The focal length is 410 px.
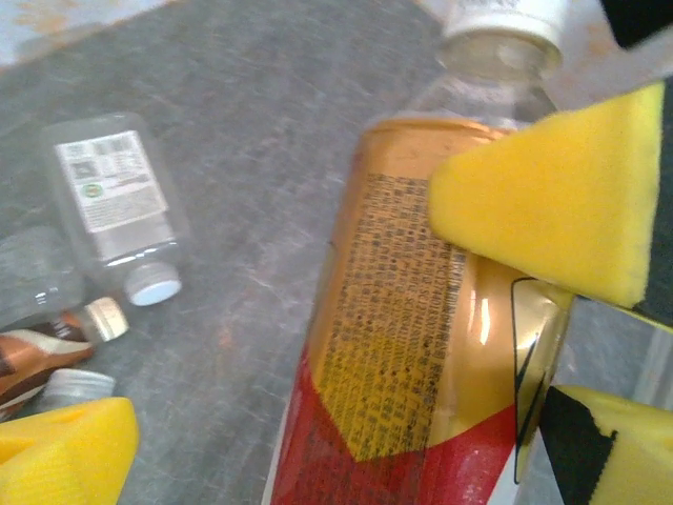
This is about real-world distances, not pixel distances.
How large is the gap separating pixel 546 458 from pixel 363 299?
0.395 m

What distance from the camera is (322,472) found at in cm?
9.2

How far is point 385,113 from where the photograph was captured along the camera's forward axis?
1.701 ft

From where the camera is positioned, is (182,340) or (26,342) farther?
(182,340)

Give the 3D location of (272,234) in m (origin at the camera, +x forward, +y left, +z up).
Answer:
(0.407, 0.058, 0.019)

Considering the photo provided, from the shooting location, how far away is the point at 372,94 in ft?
1.725

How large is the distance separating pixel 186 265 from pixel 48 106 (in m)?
0.213

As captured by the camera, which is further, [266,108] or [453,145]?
[266,108]

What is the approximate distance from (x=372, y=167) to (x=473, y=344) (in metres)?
0.046

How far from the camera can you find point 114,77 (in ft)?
1.420

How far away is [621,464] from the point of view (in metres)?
0.067

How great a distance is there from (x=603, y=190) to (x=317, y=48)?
53.9 cm

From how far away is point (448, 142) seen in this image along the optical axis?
92 mm

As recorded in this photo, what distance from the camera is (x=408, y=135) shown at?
9.5 cm

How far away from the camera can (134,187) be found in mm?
334

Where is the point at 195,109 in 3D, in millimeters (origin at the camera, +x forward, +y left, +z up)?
(443, 147, 155)

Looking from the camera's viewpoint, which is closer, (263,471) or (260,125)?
(263,471)

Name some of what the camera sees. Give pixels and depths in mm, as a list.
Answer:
- white-labelled bottle [110, 195]: 327 mm
